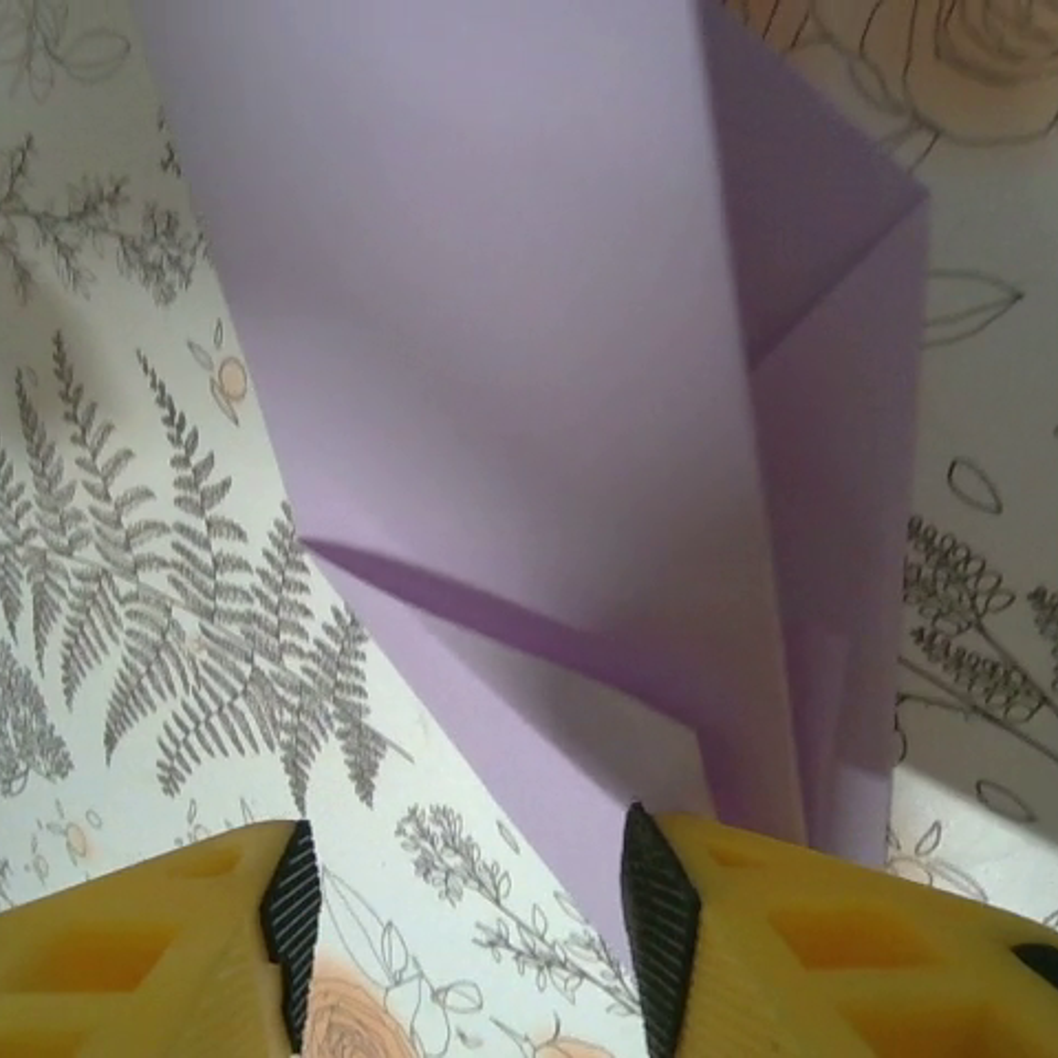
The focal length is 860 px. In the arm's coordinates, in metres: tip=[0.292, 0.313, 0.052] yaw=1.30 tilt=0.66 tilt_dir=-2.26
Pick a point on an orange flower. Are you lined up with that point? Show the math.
Orange flower: at (351, 1023)
Where the gripper would land if lowered vertically: (630, 727)
Gap right in the image ≈ -0.061 m
Gap up in the image ≈ -0.080 m
Image right, in the arm's axes = (cos(yaw), sin(yaw)) = (cos(1.30), sin(1.30)) = (0.267, 0.964)
Image up, in the arm's axes = (-sin(yaw), cos(yaw)) = (-0.964, 0.267)
Move = gap right × image right + gap up × image up = -0.061 × (0.267, 0.964) + (-0.080) × (-0.964, 0.267) = (0.061, -0.080) m
Target = tip + move = (0.292, 0.313) + (0.061, -0.080) = (0.353, 0.233) m
Length of the move = √(0.061² + (-0.080)²) = 0.101 m
Lined up (within 0.02 m)? 0.101 ≥ 0.02, so no
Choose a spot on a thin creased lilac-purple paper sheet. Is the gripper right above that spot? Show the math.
Thin creased lilac-purple paper sheet: at (688, 541)
Where the gripper would land if lowered vertically: (630, 727)
Gap right in the image ≈ 0.009 m
Gap up in the image ≈ 0.028 m
Image right, in the arm's axes = (cos(yaw), sin(yaw)) = (cos(1.30), sin(1.30)) = (0.267, 0.964)
Image up, in the arm's axes = (-sin(yaw), cos(yaw)) = (-0.964, 0.267)
Move = gap right × image right + gap up × image up = 0.009 × (0.267, 0.964) + 0.028 × (-0.964, 0.267) = (-0.025, 0.016) m
Target = tip + move = (0.292, 0.313) + (-0.025, 0.016) = (0.267, 0.329) m
Length of the move = √((-0.025)² + 0.016²) = 0.030 m
Lined up (within 0.02 m)? 0.030 ≥ 0.02, so no
